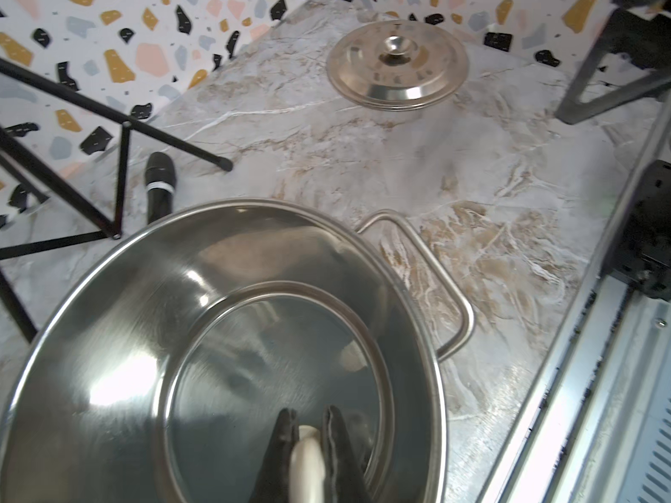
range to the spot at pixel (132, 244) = 20.5 cm
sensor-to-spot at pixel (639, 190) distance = 42.7 cm
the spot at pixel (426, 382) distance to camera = 16.6 cm
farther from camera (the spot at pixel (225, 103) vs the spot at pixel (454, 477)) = the spot at pixel (225, 103)
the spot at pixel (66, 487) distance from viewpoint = 17.1 cm
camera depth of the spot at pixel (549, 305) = 36.0 cm
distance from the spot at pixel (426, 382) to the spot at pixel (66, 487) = 24.4 cm
